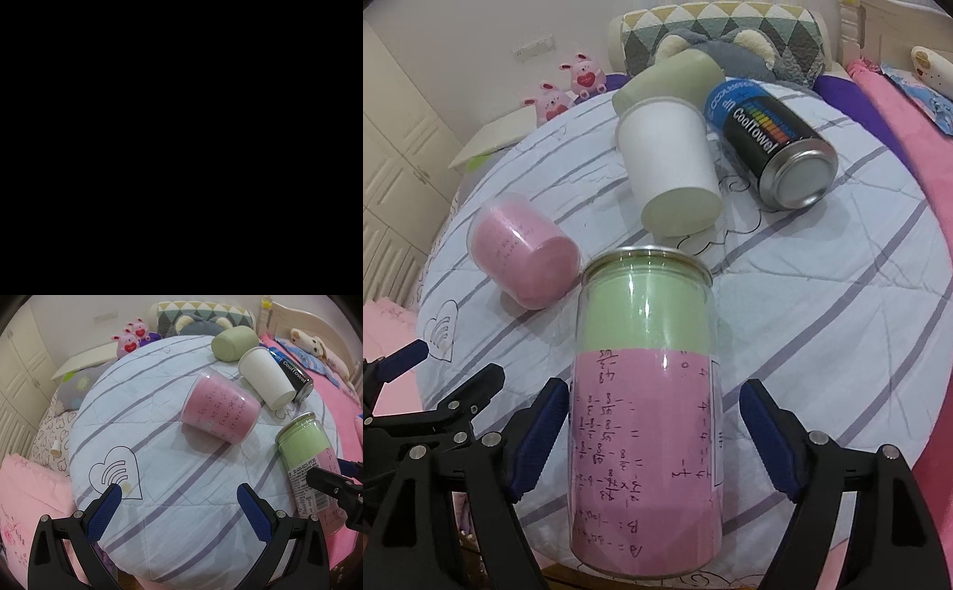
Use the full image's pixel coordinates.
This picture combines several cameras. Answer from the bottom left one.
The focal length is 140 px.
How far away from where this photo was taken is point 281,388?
13.9cm

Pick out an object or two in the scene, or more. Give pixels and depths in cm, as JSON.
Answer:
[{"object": "white paper cup", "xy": [266, 377], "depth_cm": 15.1}, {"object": "green roll", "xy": [234, 344], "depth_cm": 19.7}, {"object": "round quilted table", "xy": [158, 435], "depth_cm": 16.0}]

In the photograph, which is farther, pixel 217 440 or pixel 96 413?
pixel 96 413

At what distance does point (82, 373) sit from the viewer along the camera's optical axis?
0.75 m

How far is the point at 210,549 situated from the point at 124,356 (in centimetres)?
39.2

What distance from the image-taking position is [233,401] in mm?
116

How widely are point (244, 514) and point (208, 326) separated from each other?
2.955ft

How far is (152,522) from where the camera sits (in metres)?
0.12

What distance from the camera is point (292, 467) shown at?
4.32 inches

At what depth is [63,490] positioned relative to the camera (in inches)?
13.81

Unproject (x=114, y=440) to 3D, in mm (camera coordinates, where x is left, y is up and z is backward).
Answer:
(77, 5, -159)

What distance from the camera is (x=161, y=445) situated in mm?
154

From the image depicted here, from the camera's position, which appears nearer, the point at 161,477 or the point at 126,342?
the point at 161,477

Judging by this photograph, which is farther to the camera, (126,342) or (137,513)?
(126,342)

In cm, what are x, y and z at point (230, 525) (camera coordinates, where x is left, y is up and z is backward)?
(-5.1, -7.8, -11.1)

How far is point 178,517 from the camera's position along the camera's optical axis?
0.12 meters

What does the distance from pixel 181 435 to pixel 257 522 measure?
11.8 centimetres
